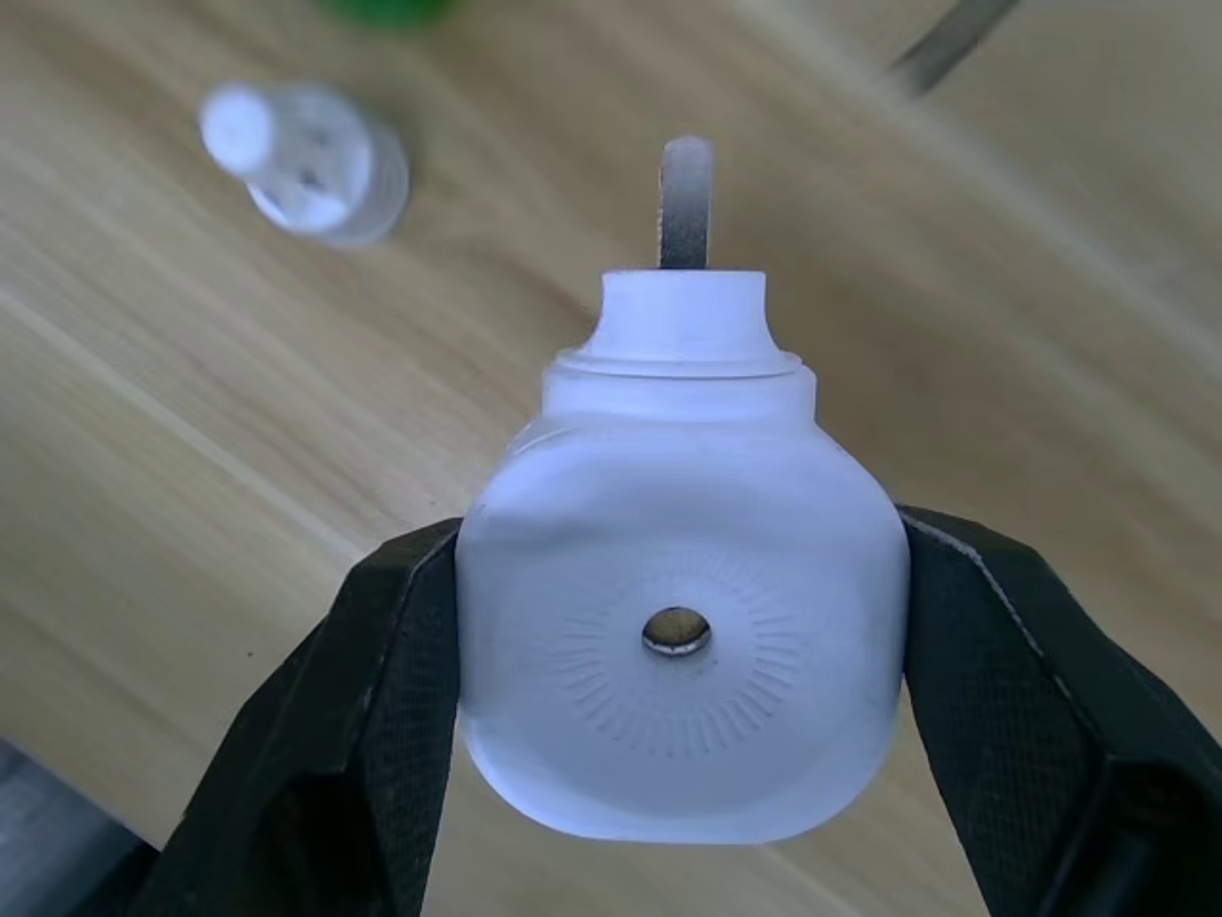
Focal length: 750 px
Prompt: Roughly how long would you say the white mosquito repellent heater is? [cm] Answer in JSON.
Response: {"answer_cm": 9}

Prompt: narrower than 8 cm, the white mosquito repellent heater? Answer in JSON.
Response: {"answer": true}

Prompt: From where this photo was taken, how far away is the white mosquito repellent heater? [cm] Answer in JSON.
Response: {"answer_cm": 9}

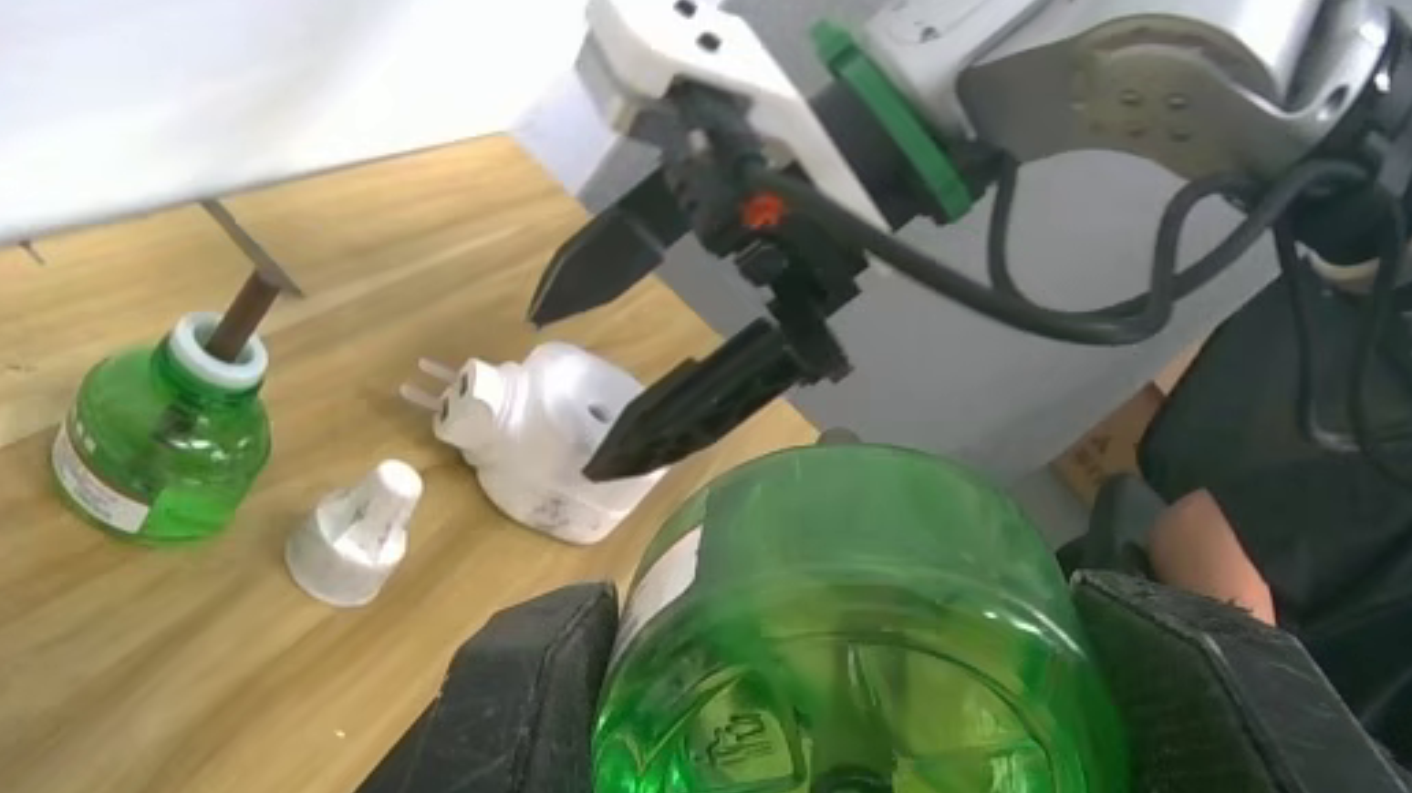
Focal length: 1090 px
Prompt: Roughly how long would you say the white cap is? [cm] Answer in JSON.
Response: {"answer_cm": 4}

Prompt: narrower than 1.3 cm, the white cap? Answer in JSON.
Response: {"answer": false}

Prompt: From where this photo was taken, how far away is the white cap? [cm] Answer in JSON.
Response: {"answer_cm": 28}

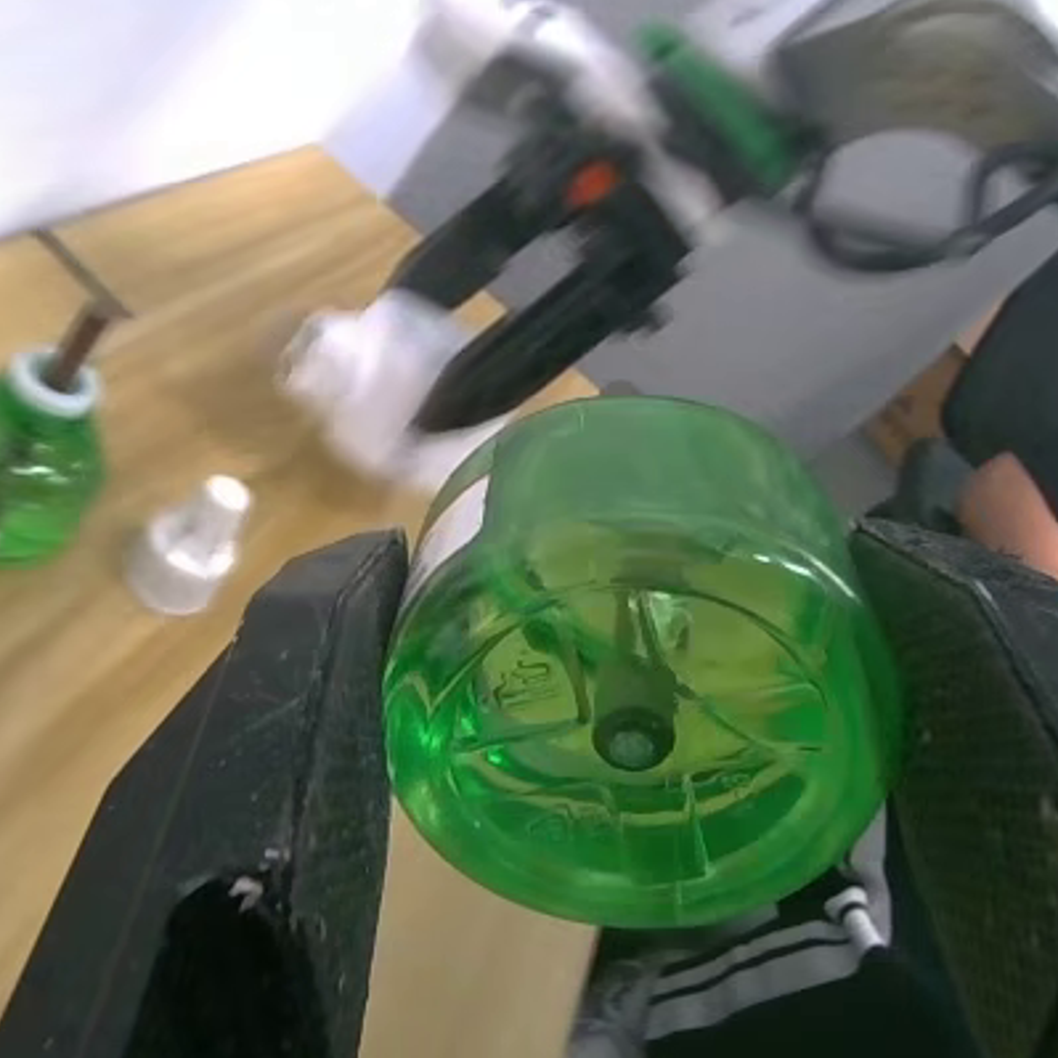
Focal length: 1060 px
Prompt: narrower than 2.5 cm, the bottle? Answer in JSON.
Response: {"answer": false}

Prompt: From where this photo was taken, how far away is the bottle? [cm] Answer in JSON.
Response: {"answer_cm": 9}

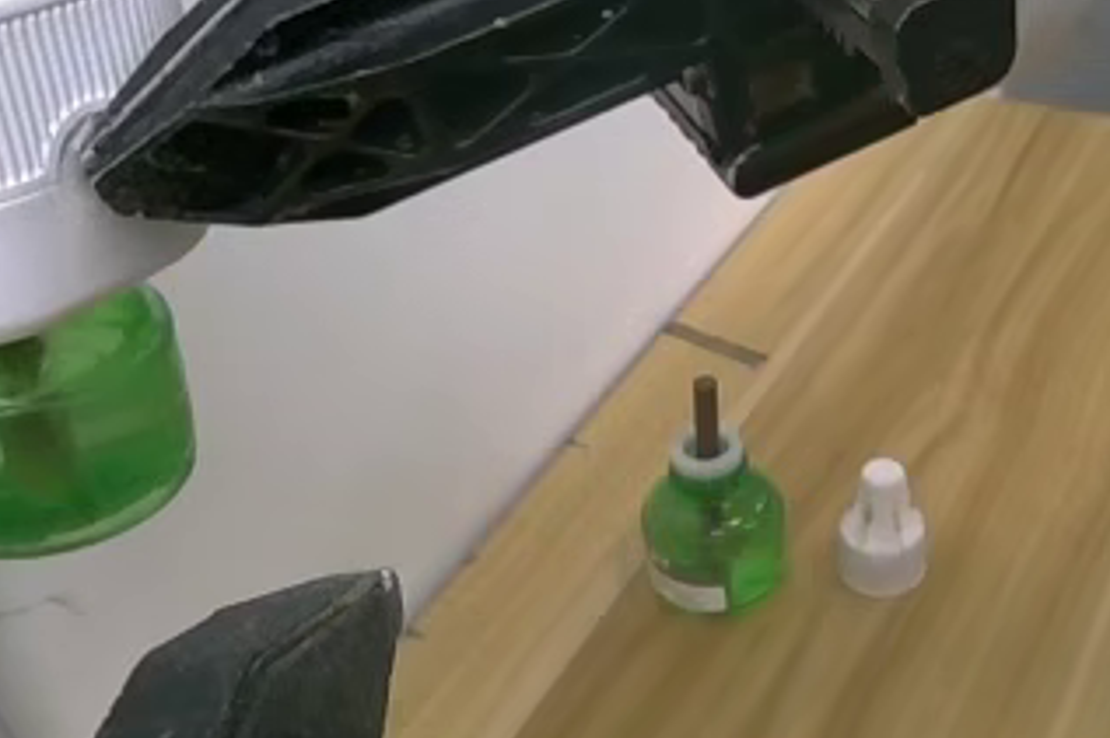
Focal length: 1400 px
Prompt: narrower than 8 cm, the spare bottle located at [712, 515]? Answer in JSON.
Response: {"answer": true}

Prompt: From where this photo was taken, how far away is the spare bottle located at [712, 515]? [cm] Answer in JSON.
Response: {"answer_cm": 40}

